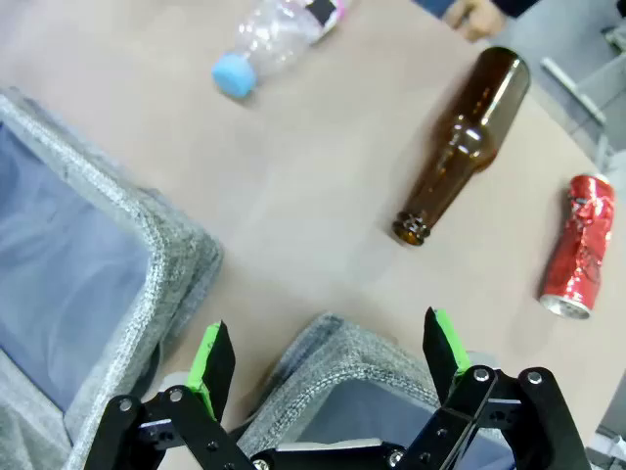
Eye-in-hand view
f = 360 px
(1) Tell me the distance between the camera and the spot at (235, 130). I need it in metres. Just the number.
Solution: 0.24
(2) Give the depth of the small blue-capped bottle seen at (275, 33) relative to the camera. I need it in metres. Just the number.
Solution: 0.25
(3) For this photo, is the spot at (31, 95) or the spot at (142, 303) closer to the camera?
Solution: spot at (142, 303)
(4) Report the point-to-point distance between the spot at (180, 40) and the small blue-capped bottle seen at (275, 33). I need it in metres. Just the number.
Solution: 0.08
(5) Distance of the dented red can seen at (579, 248) from the lens in metres? Just the number.
Solution: 0.26
(6) Work out which of the spot at (28, 311) and the spot at (180, 40) is closer to the camera.
Solution: spot at (28, 311)
